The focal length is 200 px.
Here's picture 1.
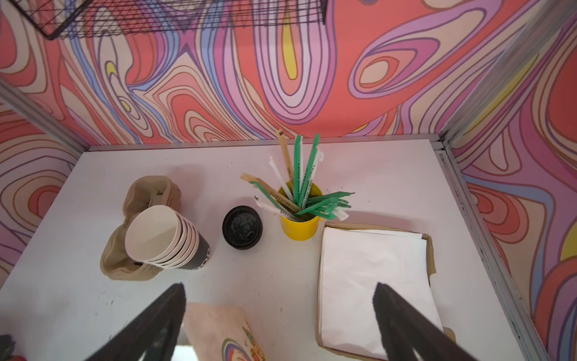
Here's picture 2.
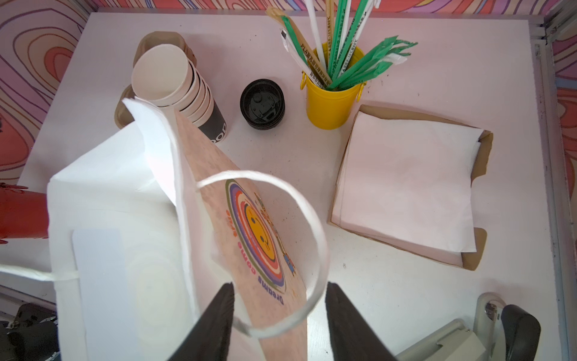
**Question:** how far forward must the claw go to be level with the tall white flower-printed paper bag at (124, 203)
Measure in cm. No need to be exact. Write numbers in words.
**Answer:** eleven centimetres

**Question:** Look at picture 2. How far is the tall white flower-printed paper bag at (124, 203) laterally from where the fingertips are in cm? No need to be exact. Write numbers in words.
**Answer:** left: sixteen centimetres

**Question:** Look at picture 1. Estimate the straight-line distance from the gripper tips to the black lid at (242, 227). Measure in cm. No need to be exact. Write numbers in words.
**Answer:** forty centimetres

